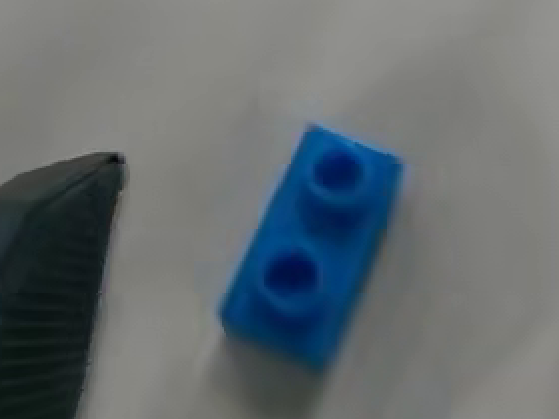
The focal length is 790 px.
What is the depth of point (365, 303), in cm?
11.7
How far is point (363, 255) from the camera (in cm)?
11.6
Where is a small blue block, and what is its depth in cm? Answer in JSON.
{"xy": [313, 245], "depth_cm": 11.5}
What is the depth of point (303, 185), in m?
0.117
